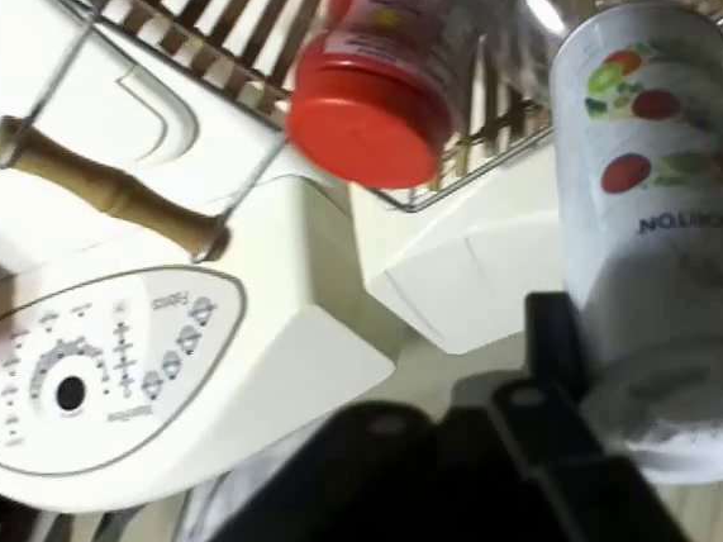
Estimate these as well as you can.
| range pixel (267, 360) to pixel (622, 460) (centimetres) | 53 |
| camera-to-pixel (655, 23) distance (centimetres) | 18 |
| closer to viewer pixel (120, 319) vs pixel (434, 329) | pixel (434, 329) |
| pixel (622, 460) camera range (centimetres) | 10 |
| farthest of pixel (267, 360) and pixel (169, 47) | pixel (267, 360) |
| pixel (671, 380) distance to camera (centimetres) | 14 |
